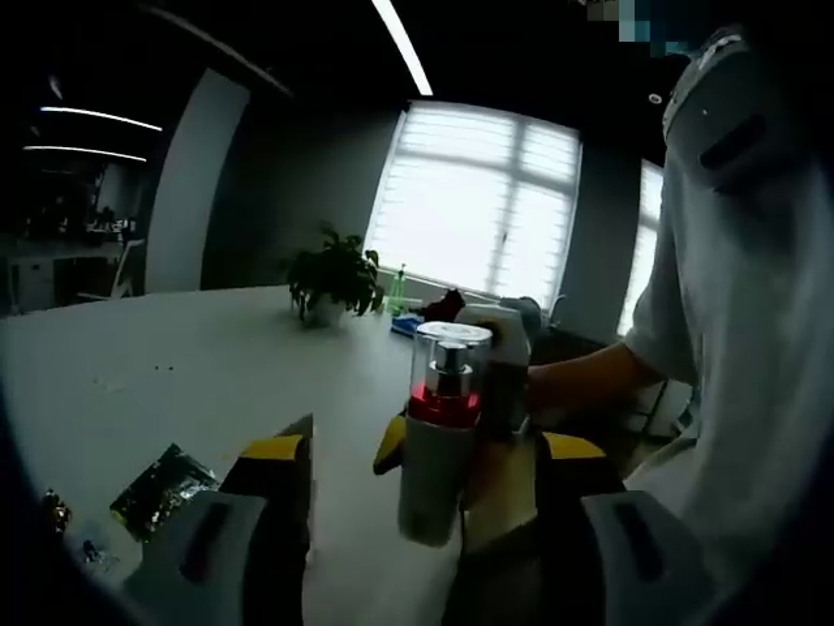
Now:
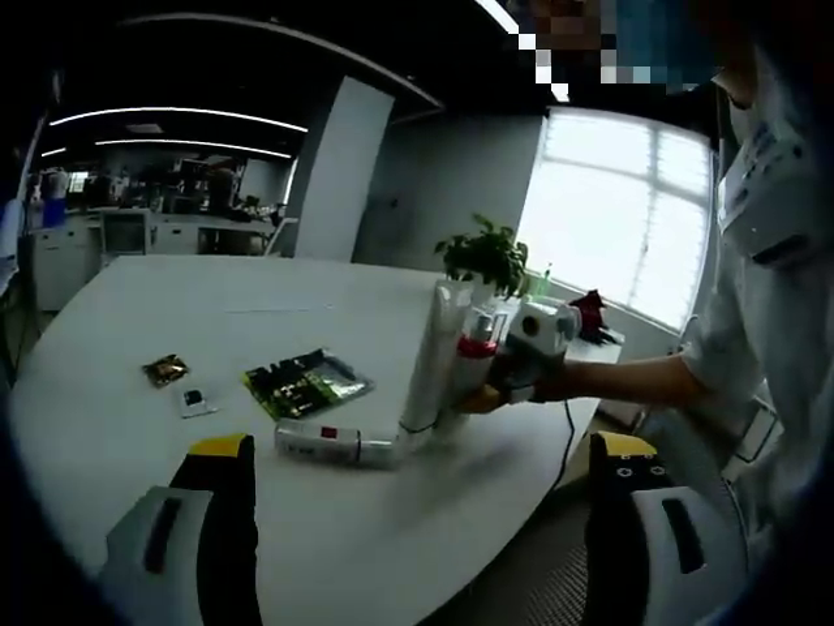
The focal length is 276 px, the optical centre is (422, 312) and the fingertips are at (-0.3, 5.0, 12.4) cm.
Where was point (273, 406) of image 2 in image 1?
[154, 546]
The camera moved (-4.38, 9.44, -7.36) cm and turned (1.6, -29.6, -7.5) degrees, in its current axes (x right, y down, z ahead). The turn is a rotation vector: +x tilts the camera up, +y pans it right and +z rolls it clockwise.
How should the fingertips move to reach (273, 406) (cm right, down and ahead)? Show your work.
In image 1: (154, 546)
Lens distortion: too large to triangulate
Estimated depth ~ 27.6 cm
Right of the camera ~ -17.5 cm
Down from the camera ~ 11.0 cm
From the fingertips = (right, down, depth) - fingertips = (-17.5, 11.0, 27.6) - (-0.3, 5.0, 12.4) = (-17.2, 6.0, 15.2) cm
Would the fingertips close on that exact spot? no
